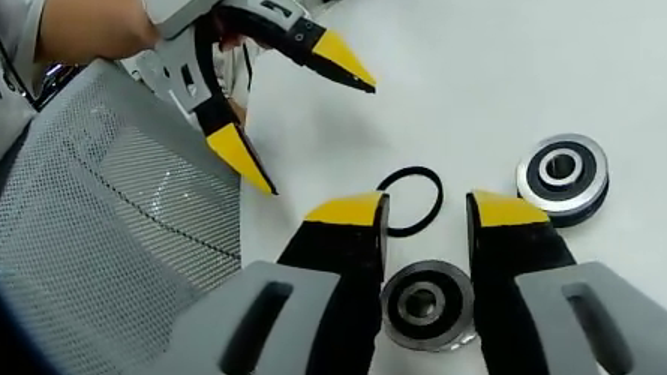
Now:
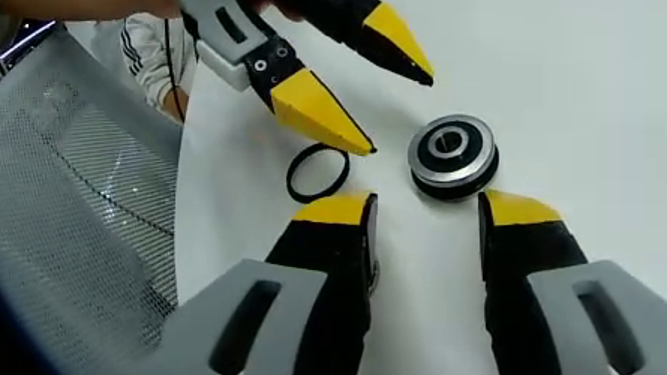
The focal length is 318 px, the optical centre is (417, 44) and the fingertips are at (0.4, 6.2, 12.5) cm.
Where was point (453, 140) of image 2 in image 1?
[563, 163]
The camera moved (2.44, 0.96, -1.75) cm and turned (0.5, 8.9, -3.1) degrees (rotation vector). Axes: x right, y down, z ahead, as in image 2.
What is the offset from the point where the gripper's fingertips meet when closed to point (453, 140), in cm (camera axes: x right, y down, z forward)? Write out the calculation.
Match in image 1: (563, 163)
Lens distortion: too large to triangulate
Estimated depth ~ 14.6 cm
Right of the camera ~ 1.7 cm
Down from the camera ~ 4.6 cm
From the fingertips = (right, down, depth) - fingertips = (1.7, 4.6, 14.6) - (0.4, 6.2, 12.5) = (1.3, -1.6, 2.1) cm
Between the fingers? no
